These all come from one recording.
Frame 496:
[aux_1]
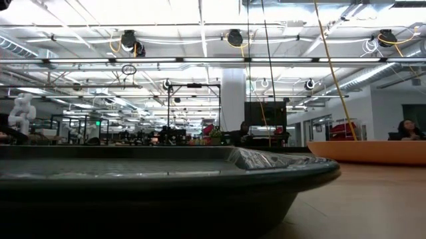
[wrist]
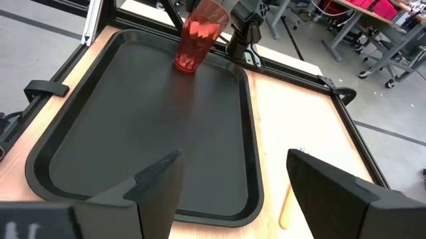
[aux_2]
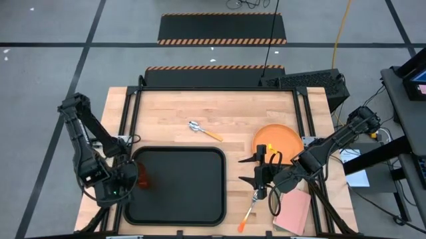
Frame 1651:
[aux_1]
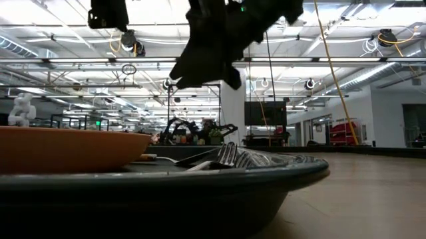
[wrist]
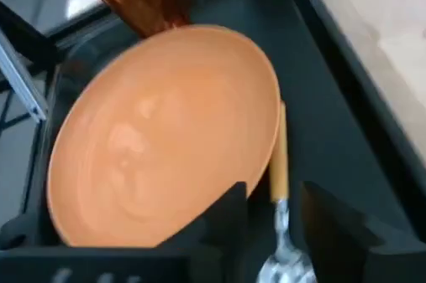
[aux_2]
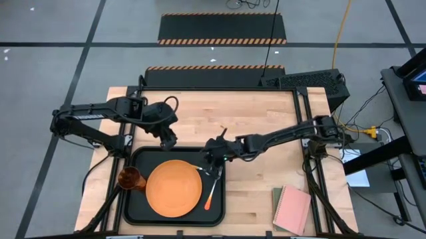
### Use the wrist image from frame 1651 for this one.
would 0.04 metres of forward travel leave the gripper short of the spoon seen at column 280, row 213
yes

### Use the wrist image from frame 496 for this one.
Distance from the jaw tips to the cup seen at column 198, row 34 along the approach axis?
approx. 0.402 metres

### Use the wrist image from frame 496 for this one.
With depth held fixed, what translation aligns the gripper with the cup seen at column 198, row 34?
0.043 metres to the left; 0.065 metres up

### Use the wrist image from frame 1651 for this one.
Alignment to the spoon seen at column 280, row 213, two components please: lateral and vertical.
0.017 metres to the right; 0.071 metres down

